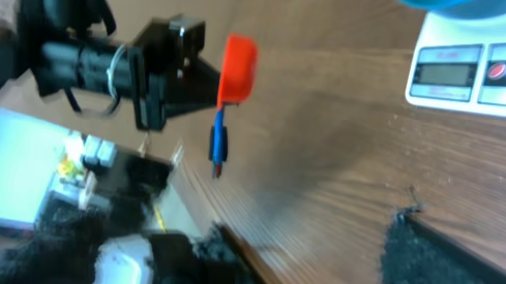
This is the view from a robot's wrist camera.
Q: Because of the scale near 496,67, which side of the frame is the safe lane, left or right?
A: Left.
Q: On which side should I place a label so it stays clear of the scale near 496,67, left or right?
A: Left.
